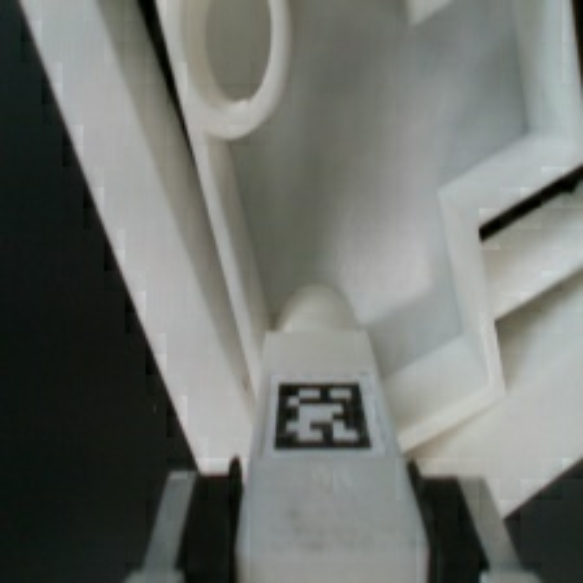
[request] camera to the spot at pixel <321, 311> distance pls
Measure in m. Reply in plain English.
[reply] Looking through the camera, the spot at pixel <321, 311> is about 0.150 metres away.
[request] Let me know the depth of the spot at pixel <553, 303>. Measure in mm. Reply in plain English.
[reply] The range from the camera to the spot at pixel <553, 303> is 135 millimetres.
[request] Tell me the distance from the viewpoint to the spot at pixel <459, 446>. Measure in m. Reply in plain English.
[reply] The camera sees the spot at pixel <459, 446> at a depth of 0.127 metres.
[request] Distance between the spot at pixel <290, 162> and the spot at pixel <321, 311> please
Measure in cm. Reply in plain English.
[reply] The distance from the spot at pixel <290, 162> to the spot at pixel <321, 311> is 3.2 centimetres.
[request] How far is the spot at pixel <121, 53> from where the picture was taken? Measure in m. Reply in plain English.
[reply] In this image, the depth of the spot at pixel <121, 53> is roughly 0.126 metres.
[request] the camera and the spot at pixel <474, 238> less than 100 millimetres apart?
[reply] No
